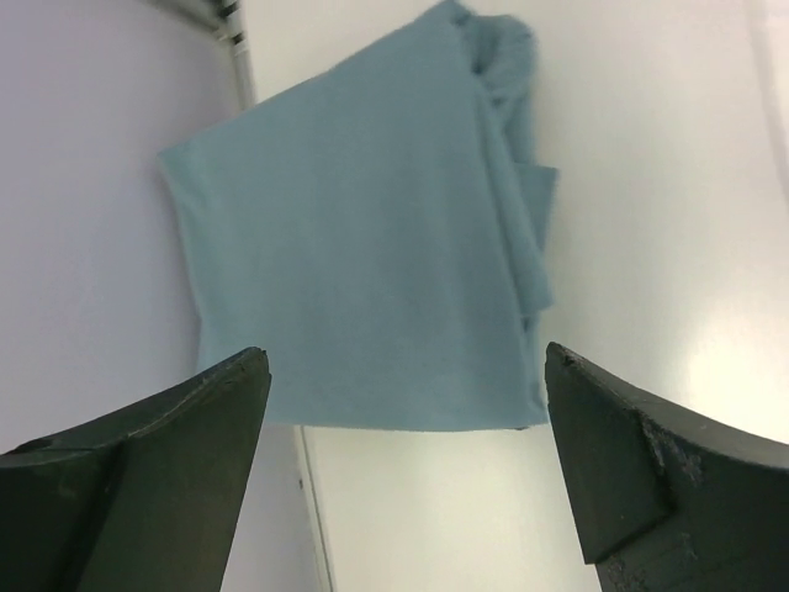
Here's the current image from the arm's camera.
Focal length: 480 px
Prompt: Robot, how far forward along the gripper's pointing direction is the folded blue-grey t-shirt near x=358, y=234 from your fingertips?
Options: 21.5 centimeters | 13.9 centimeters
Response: 13.9 centimeters

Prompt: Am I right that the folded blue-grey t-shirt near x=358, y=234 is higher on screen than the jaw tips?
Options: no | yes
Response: yes

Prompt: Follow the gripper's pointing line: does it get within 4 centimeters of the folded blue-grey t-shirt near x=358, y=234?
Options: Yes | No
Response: No

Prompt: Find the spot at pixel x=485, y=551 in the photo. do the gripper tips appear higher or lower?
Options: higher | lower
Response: higher

